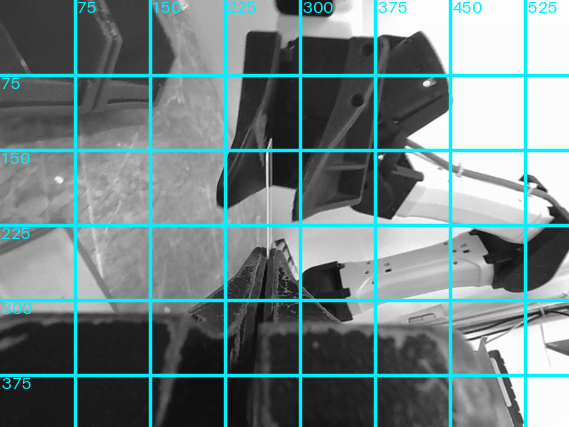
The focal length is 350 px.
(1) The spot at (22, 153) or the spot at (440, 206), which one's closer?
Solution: spot at (22, 153)
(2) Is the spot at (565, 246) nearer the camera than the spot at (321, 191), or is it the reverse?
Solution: spot at (321, 191)
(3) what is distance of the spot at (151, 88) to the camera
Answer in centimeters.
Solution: 38.3
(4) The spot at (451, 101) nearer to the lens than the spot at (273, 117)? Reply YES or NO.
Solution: NO
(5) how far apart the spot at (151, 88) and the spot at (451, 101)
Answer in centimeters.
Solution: 30.5
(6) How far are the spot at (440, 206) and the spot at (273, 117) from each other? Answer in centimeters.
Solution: 23.6
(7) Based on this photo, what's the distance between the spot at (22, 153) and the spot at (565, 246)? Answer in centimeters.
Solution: 53.4
